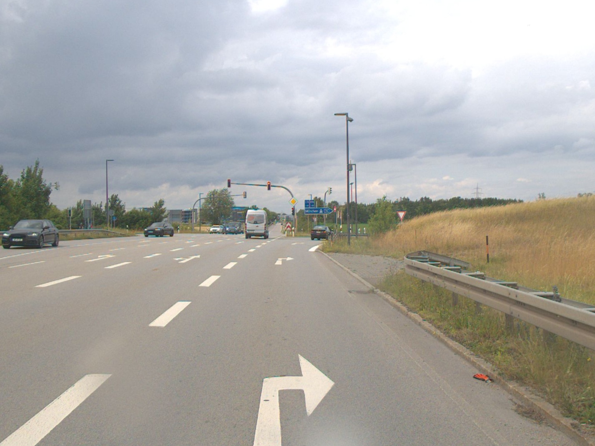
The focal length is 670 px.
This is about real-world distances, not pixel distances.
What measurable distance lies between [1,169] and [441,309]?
47.5 meters

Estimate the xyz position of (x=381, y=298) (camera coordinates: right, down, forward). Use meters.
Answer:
(1.74, 1.49, 13.97)

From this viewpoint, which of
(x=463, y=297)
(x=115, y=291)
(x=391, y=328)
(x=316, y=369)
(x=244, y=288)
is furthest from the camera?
(x=244, y=288)

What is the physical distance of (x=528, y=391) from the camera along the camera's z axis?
6084 millimetres

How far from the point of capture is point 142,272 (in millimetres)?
20646

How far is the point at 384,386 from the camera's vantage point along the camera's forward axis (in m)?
6.56

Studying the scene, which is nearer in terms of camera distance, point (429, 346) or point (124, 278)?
point (429, 346)

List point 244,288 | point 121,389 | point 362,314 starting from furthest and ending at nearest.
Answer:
point 244,288, point 362,314, point 121,389

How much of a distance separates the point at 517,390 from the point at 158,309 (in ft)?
24.1

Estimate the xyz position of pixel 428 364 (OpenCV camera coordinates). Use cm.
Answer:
(148, 152, 759)

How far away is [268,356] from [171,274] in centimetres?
1247

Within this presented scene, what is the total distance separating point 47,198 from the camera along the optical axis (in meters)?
59.6

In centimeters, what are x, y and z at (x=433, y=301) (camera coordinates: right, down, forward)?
(234, 128, 1164)

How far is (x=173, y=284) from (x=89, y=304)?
443cm

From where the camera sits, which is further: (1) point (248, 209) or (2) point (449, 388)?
(1) point (248, 209)

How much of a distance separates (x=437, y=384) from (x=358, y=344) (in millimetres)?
2308

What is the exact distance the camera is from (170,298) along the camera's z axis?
45.2 feet

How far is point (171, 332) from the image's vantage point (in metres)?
9.71

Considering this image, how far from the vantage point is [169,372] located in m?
6.99

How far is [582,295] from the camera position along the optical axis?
11.7m

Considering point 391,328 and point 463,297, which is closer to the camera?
point 463,297

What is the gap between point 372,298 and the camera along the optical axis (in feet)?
47.9

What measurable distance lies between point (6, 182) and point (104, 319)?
45.4m
